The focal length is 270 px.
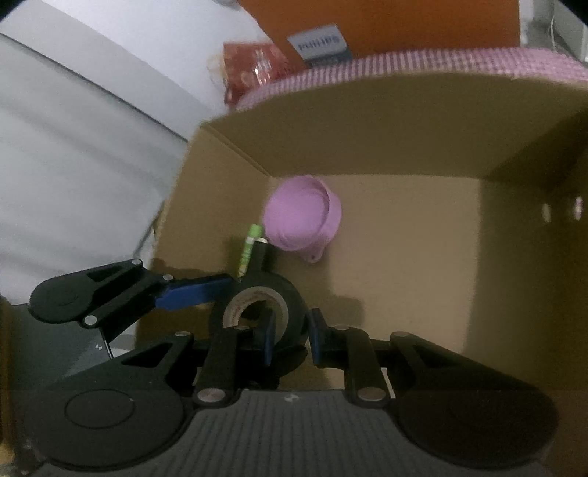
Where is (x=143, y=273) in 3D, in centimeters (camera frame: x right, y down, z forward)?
(-9.8, 1.7, 16.1)

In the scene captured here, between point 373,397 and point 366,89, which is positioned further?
point 366,89

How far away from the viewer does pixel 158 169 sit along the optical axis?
1043 millimetres

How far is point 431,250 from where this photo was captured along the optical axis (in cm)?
18.8

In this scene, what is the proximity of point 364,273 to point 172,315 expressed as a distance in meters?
0.163

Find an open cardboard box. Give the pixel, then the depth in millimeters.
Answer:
(367,128), 170 millimeters

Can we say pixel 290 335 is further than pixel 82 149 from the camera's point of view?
No

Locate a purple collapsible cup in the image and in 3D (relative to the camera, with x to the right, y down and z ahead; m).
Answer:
(297, 219), at (0.005, -0.025, 0.241)

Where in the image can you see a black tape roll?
(290, 293)

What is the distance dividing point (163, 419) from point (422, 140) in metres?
0.198

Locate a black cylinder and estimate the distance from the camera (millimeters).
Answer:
(260, 252), 254 millimeters

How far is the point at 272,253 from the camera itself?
26.1cm

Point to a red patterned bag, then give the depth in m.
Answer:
[254, 66], 0.728 m

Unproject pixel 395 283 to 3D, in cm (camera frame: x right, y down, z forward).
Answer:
(8.0, 2.7, 19.8)

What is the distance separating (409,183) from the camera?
21.0 cm

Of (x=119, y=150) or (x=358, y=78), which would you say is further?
(x=119, y=150)

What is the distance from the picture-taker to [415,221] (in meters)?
0.201

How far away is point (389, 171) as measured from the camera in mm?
216

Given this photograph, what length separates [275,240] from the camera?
240 mm

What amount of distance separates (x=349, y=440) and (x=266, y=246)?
219 millimetres

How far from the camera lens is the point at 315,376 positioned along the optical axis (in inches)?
8.21

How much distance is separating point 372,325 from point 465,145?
5.87 inches
